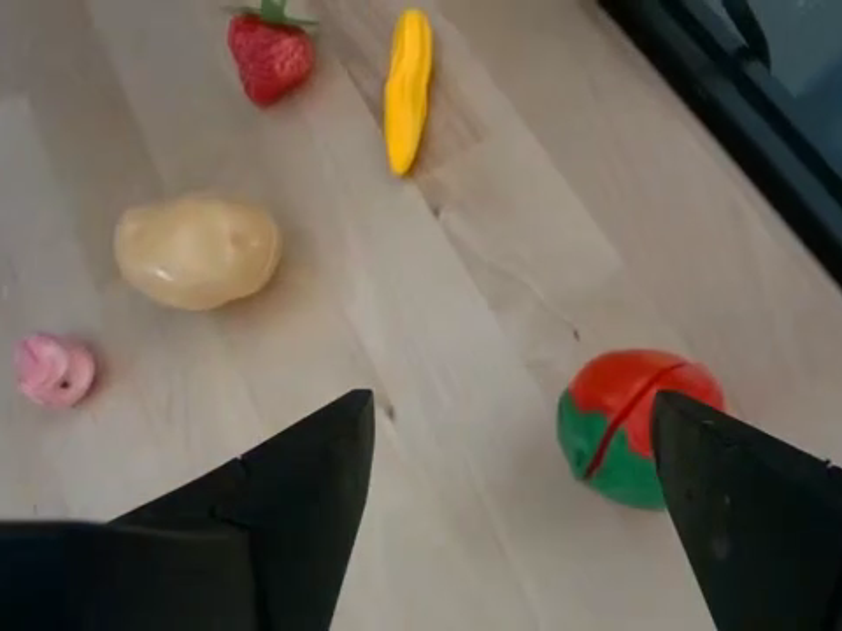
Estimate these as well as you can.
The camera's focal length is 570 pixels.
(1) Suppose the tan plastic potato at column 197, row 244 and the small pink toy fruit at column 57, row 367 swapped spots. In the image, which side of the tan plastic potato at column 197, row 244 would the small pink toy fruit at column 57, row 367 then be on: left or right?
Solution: right
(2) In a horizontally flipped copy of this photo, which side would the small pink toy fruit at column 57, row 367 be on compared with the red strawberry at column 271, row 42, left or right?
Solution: right
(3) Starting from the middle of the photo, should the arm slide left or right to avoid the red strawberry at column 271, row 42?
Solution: right
